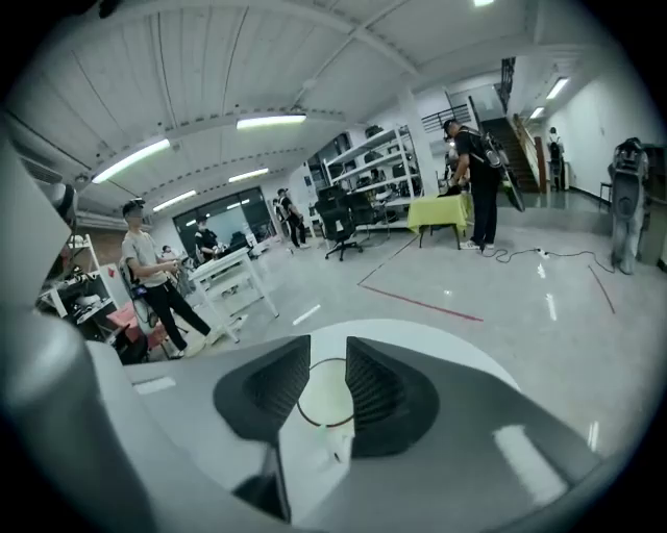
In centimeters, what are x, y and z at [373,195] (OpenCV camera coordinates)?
(82.9, -134.3, 291.6)

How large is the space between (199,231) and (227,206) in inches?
127.87

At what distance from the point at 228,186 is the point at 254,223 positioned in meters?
1.667

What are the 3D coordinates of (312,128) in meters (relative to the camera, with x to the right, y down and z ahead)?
(-0.465, -3.216, 3.073)

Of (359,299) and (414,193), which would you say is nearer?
(359,299)

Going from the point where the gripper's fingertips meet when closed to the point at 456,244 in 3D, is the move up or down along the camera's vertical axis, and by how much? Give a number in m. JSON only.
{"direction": "up", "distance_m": 0.297}

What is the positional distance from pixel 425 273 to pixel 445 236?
103.8 centimetres

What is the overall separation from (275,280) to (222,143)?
312.9 centimetres

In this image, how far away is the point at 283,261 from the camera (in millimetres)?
3323

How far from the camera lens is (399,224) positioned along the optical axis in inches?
106.99

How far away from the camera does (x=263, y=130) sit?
259.8cm

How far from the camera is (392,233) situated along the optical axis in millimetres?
2850

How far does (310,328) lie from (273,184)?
19.118 feet

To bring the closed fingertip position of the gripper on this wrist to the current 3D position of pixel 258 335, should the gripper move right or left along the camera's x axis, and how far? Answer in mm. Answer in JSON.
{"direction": "left", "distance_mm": 698}

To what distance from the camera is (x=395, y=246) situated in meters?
2.301

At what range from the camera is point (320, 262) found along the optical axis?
8.626 ft

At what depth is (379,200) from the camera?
2.779 meters

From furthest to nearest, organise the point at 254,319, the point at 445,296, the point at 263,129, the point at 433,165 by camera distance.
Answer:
the point at 263,129, the point at 433,165, the point at 254,319, the point at 445,296

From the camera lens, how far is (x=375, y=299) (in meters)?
1.368

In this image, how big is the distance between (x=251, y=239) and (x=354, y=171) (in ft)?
14.862

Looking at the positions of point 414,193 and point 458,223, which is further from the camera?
point 414,193

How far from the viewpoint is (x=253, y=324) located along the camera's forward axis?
156.8cm

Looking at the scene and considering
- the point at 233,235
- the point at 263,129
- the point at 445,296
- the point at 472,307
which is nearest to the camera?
the point at 472,307

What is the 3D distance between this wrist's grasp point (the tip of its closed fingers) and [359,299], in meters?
1.400

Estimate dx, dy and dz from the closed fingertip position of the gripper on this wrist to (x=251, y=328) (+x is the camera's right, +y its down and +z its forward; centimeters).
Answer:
(-84.8, 64.9, 140.3)

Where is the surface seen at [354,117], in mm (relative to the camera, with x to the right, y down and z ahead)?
(529, -3328, 2803)

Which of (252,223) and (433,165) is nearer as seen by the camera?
(433,165)
